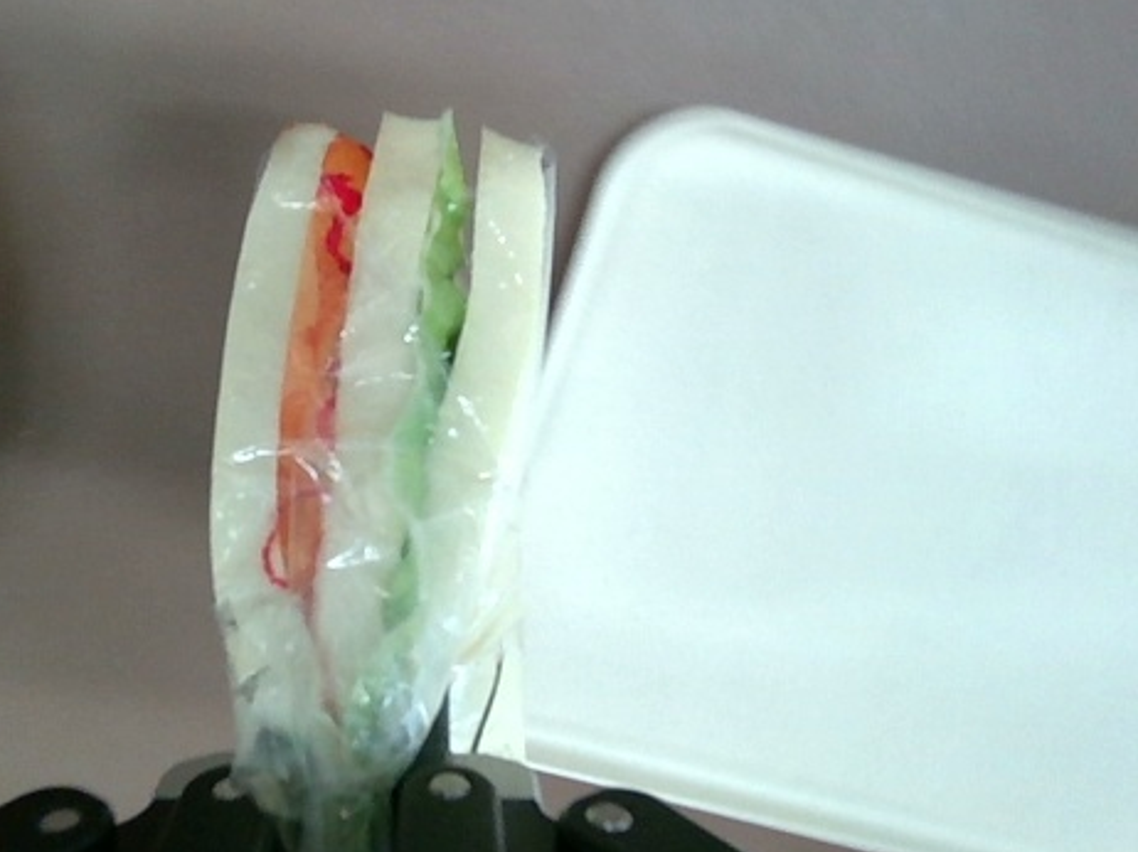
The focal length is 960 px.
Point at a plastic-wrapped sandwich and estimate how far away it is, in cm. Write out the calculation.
Location: (392, 289)
Edges: (214, 526), (502, 560)
Size in pixels = √((502 - 214)² + (560 - 526)²) = 290 px
Actual size ≈ 3.9 cm
Distance = focal length · actual size / size in pixels = 960 · 3.9 / 290 = 12.9 cm
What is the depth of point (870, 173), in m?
0.307
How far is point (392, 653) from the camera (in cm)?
12.0
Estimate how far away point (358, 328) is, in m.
0.136
